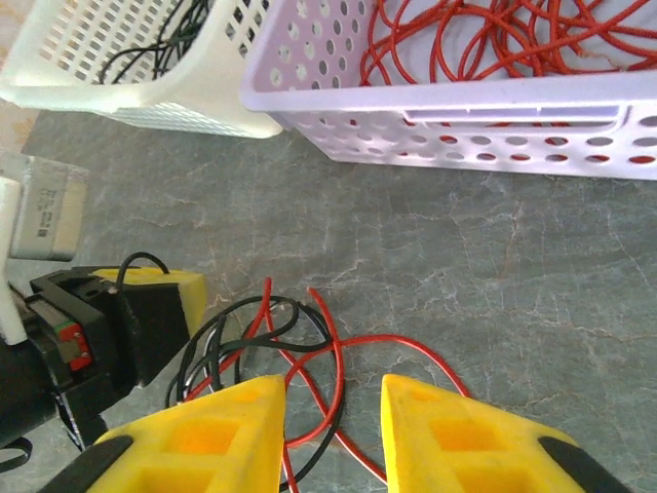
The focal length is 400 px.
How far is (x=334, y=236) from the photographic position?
0.24 meters

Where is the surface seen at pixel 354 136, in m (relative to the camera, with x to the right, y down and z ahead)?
(0.011, -0.055, 0.207)

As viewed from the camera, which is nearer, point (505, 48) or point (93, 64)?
point (505, 48)

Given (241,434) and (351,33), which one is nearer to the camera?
(241,434)

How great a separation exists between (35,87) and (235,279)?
19.3cm

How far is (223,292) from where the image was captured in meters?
0.27

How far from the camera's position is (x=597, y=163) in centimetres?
16.7

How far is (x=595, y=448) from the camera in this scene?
154 mm

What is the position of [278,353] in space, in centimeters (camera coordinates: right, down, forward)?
(-3.2, 6.5, 23.7)

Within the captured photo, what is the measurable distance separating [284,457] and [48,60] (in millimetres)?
368

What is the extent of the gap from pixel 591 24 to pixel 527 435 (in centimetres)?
21.3

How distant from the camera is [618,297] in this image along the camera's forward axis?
166 mm

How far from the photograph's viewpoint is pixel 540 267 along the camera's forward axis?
0.18 metres

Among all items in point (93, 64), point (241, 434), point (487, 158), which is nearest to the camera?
point (241, 434)

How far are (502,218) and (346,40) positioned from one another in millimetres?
151

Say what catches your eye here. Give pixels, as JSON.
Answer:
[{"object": "cables", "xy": [258, 333]}]

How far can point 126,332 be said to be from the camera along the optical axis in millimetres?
198

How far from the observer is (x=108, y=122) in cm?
43.4
